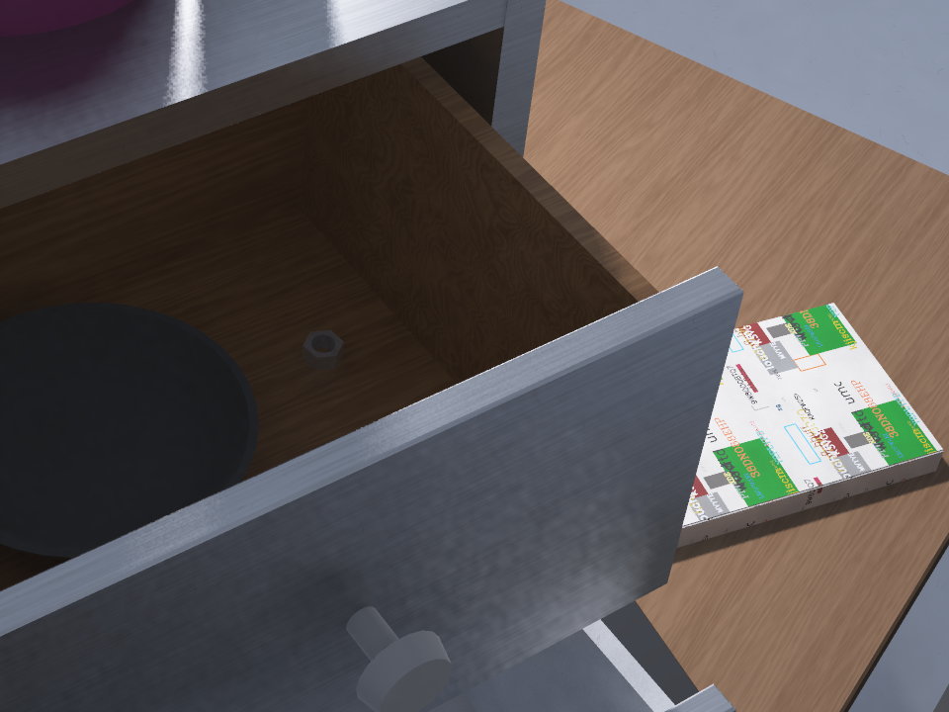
additional distance the spot at (x=756, y=461) beyond the nut at (x=322, y=342) - 61.8 cm
the bowl at (x=113, y=424) depth (from camera) - 71.4 cm
the spot at (x=47, y=673) or the spot at (x=215, y=25) nearer camera - the spot at (x=47, y=673)
the spot at (x=14, y=293) observed depth - 73.8 cm
the spot at (x=203, y=206) or the spot at (x=789, y=325) nearer camera - the spot at (x=203, y=206)
